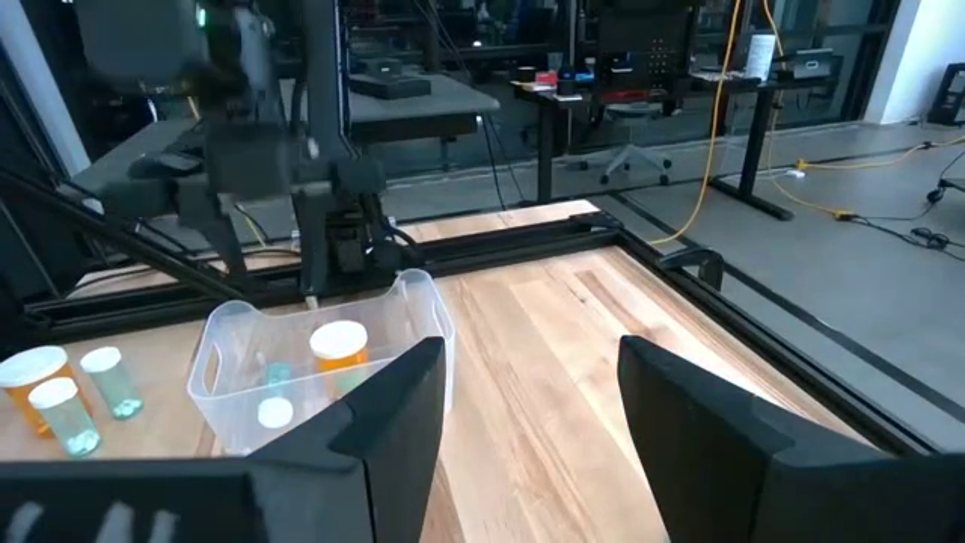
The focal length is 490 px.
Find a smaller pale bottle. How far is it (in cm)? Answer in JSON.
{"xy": [55, 400], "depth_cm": 36.0}
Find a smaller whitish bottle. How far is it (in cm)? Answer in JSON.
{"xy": [101, 367], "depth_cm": 39.5}
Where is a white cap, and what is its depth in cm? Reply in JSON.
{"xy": [340, 338], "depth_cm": 40.0}
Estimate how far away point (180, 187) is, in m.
0.32
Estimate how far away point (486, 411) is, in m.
0.41
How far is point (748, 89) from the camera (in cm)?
248.8
